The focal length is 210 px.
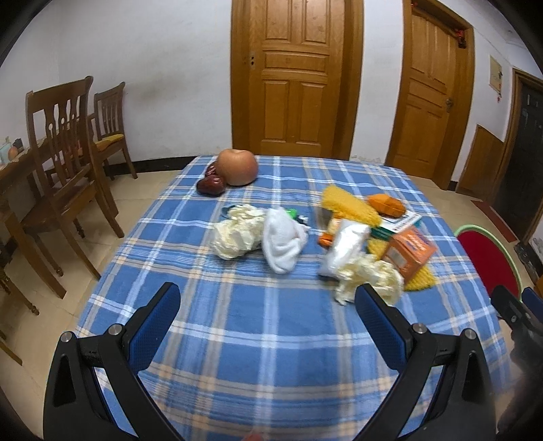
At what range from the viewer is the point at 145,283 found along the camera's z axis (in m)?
0.200

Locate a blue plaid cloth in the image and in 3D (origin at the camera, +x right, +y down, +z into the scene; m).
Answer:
(272, 322), at (0.003, 0.089, 0.175)

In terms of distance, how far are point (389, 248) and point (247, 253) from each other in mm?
159

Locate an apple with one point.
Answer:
(237, 167)

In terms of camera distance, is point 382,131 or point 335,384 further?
point 382,131

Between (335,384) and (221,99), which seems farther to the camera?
(221,99)

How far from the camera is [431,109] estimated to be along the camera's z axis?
4.491ft

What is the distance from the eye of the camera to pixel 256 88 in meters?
1.474

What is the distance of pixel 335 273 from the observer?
189 millimetres

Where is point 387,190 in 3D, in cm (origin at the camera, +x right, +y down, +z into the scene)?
(24.0, -6.9, 37.4)

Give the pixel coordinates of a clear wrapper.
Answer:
(343, 248)

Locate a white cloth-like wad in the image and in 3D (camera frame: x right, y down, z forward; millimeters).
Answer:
(282,237), at (13, 13, 205)

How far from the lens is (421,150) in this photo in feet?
5.491

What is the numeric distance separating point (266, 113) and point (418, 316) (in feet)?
5.908

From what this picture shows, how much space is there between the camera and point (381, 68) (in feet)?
3.562

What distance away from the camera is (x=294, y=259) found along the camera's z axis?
0.694 ft

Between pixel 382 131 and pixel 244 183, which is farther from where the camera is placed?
pixel 382 131

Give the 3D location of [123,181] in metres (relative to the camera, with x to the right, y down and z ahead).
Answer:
(-1.383, -0.408, 1.607)

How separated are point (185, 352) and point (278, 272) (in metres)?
0.121

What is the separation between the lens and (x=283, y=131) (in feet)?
5.626

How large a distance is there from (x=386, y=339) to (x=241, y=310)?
14.3 centimetres
